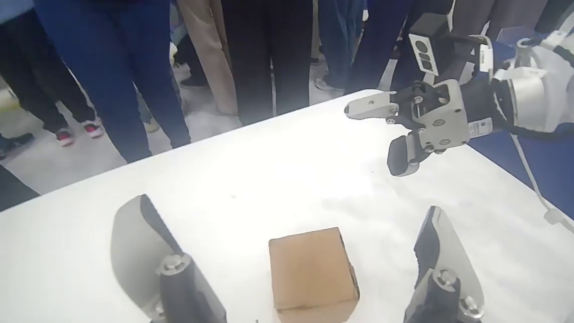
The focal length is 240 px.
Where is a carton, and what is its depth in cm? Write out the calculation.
Position in the image: (311, 279)
Endpoints: (272, 290), (354, 272)
Apparent size = sqrt((354 - 272)**2 + (290 - 272)**2) = 84 px
True size ~ 8.3 cm
Distance = focal length * true size / apparent size = 240 * 8.3 / 84 = 23.7 cm
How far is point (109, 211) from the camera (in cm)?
38.9
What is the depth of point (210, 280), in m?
0.32
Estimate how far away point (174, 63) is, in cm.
210.4
